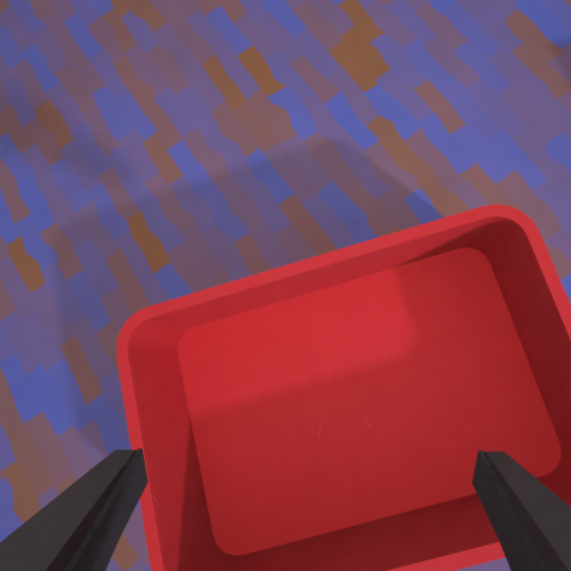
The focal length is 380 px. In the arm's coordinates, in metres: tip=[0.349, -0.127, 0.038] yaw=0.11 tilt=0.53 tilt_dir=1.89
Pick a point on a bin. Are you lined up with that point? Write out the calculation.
Bin: pixel (368, 405)
Spot straight below the gripper: (337, 408)
Offset right in the image ≈ 0.017 m
Offset up in the image ≈ 0.002 m
Image right, in the arm's axes = (cos(yaw), sin(yaw)) = (cos(0.11), sin(0.11)) = (0.994, 0.110)
Image up, in the arm's axes = (-sin(yaw), cos(yaw)) = (-0.110, 0.994)
Move = offset right · image right + offset up · image up = 0.017 · (0.994, 0.110) + 0.002 · (-0.110, 0.994) = (0.017, 0.004) m
Goal = tip + move = (0.349, -0.127) + (0.017, 0.004) = (0.366, -0.123) m
Distance to move = √(0.017² + 0.004²) = 0.017 m
Lined up (within 0.02 m)? 0.017 < 0.02, so yes
